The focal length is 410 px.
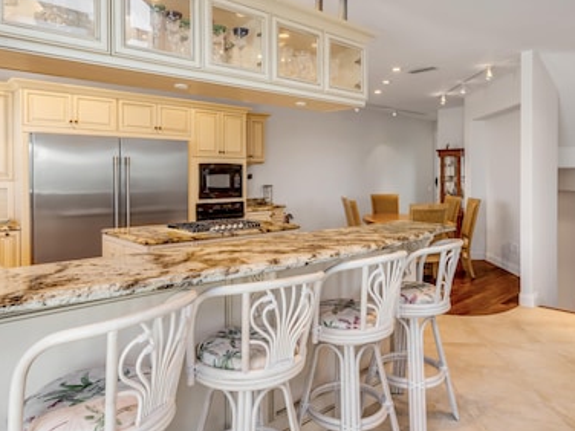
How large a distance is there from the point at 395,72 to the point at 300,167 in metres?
2.21

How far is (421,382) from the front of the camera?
6.86 ft

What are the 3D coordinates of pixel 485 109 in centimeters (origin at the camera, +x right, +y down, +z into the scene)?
(290, -156, 575)

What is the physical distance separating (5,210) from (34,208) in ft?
1.23

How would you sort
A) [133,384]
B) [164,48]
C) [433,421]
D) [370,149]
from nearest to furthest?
[133,384], [164,48], [433,421], [370,149]

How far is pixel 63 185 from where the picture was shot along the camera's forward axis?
388 centimetres

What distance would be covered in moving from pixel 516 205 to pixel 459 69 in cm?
226

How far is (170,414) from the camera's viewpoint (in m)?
1.21

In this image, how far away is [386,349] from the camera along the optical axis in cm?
291

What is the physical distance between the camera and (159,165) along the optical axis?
442cm

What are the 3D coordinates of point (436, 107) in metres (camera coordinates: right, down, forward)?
(2.82, -2.04, 7.47)

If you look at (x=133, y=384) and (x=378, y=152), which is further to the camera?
(x=378, y=152)

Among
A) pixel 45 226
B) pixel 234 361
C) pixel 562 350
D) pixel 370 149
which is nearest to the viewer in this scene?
pixel 234 361

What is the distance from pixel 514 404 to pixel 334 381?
1105 mm

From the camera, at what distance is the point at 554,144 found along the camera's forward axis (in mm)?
4509

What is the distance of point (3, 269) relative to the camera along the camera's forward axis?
5.16 feet

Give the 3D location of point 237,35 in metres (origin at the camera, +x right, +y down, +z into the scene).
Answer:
(-0.26, -0.98, 2.19)

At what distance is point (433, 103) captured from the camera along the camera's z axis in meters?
7.05

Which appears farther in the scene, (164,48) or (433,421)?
(433,421)

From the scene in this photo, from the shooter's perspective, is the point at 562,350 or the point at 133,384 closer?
the point at 133,384

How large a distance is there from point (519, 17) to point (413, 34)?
875mm

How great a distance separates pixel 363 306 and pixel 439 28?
2.87m

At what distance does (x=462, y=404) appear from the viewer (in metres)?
2.50
